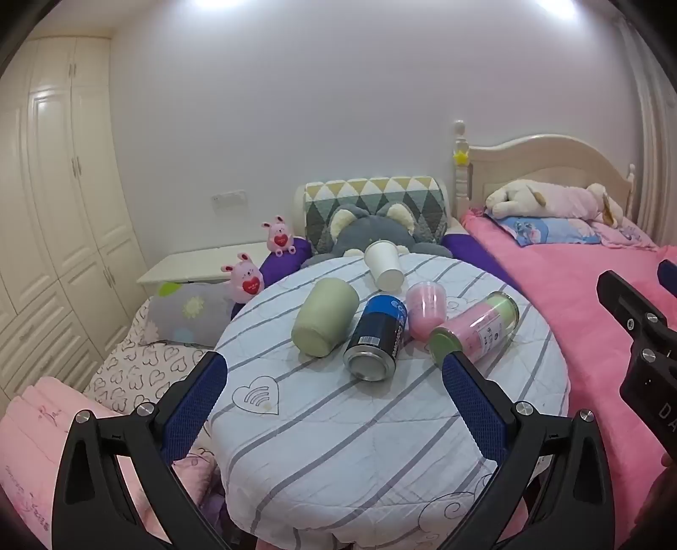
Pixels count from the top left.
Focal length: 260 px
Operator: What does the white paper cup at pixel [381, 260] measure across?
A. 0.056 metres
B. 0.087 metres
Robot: A. 0.056 metres
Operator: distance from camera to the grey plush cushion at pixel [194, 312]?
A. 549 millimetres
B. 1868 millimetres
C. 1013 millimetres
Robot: C. 1013 millimetres
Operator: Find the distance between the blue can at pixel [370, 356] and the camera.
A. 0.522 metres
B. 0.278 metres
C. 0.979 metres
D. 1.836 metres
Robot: B. 0.278 metres
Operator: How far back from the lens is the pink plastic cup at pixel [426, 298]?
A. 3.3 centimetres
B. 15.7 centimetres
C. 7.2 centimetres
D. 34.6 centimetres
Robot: D. 34.6 centimetres
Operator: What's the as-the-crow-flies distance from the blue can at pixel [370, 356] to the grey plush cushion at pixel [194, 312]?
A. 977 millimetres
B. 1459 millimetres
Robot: A. 977 millimetres
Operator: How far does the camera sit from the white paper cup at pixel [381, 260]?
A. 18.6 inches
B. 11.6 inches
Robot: A. 18.6 inches
